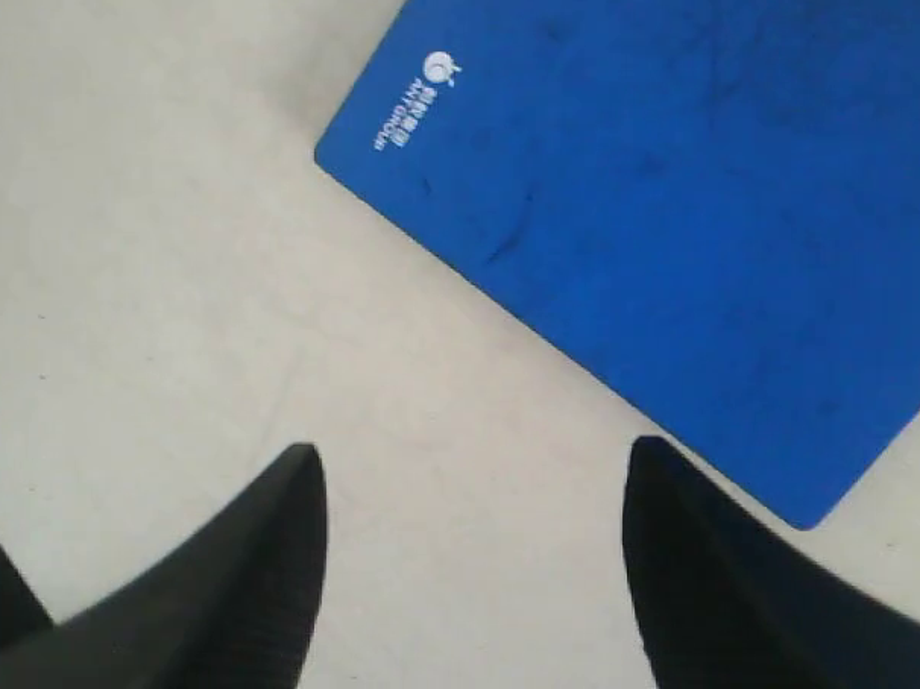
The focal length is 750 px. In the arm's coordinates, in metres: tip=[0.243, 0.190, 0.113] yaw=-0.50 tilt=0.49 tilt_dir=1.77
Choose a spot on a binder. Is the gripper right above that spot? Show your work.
Binder: pixel (690, 190)
Where the gripper would land: (588, 404)
Offset right in the image ~ 0.030 m
Offset up in the image ~ 0.064 m
Image right, in the arm's axes = (cos(yaw), sin(yaw)) = (cos(-0.50), sin(-0.50)) = (0.878, -0.479)
Image up, in the arm's axes = (-sin(yaw), cos(yaw)) = (0.479, 0.878)
Move = offset right * image right + offset up * image up = 0.030 * (0.878, -0.479) + 0.064 * (0.479, 0.878) = (0.057, 0.042) m
New position = tip + move = (0.243, 0.190) + (0.057, 0.042) = (0.300, 0.232) m
Length of the move = sqrt(0.057**2 + 0.042**2) = 0.071 m
Lined up (within 0.02 m)? 0.071 >= 0.02, so no
